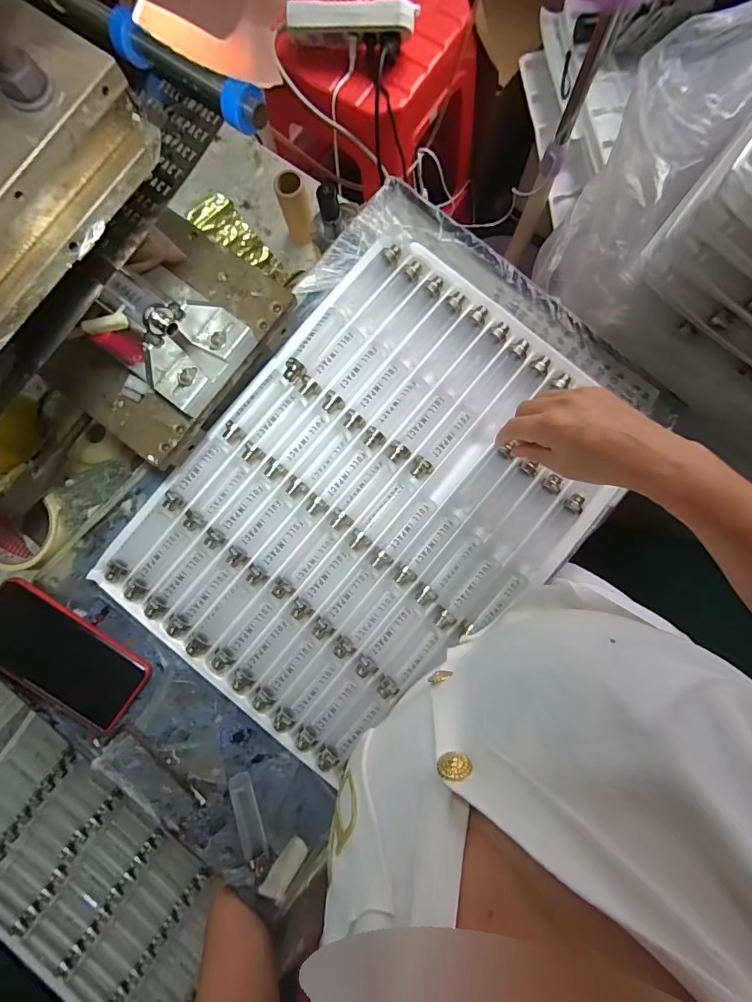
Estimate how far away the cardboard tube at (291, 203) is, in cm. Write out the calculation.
Edge pixels: (284, 170), (308, 245)
True size ≈ 8.8 cm
Size in pixels = √((308 - 284)² + (245 - 170)²) = 79 px
Focal length ≈ 420 px
Distance = focal length × true size / size in pixels = 420 × 8.8 / 79 = 46.8 cm
